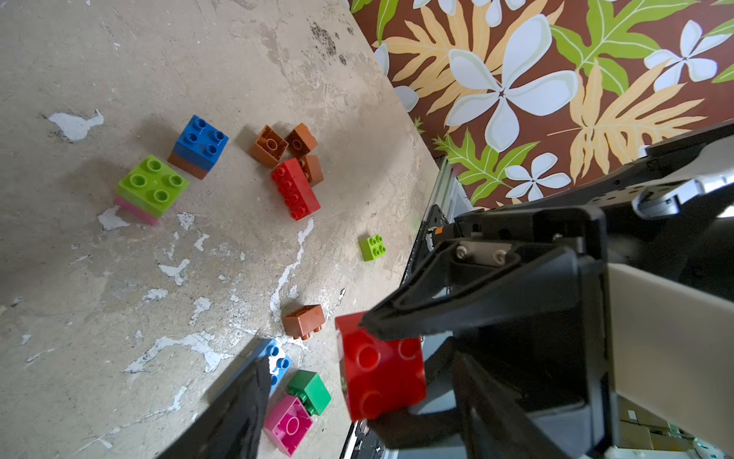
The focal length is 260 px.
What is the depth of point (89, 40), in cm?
21.7
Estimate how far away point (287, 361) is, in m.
0.248
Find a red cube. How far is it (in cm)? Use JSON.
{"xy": [383, 373], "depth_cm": 9.4}
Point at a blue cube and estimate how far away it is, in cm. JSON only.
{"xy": [200, 145], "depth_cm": 22.4}
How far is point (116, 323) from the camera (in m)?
0.188
